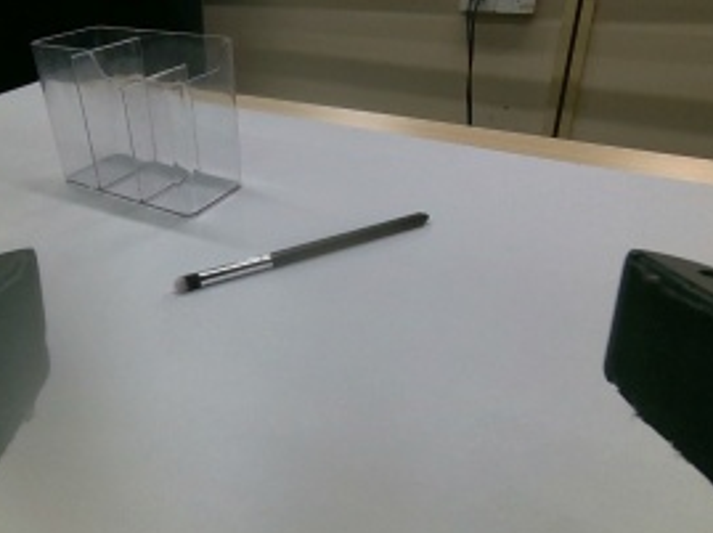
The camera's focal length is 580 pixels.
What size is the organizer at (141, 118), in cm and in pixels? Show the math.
Real size ≈ 12.0 cm
Opposite edges: (136, 30), (136, 202)
Size in pixels = 202 - 30 = 172 px
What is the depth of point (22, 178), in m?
0.43
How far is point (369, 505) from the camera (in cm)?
18.5
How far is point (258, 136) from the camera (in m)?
0.48
